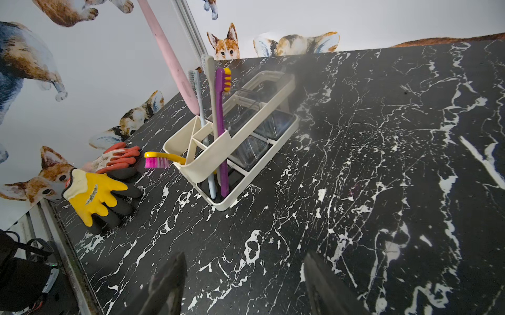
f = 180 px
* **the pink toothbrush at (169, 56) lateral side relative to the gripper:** left
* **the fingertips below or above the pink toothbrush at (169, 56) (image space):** below
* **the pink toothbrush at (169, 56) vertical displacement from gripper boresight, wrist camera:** up by 3.8 in
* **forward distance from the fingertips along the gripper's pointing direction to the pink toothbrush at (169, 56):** 6.0 in
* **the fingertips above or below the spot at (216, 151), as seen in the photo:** below
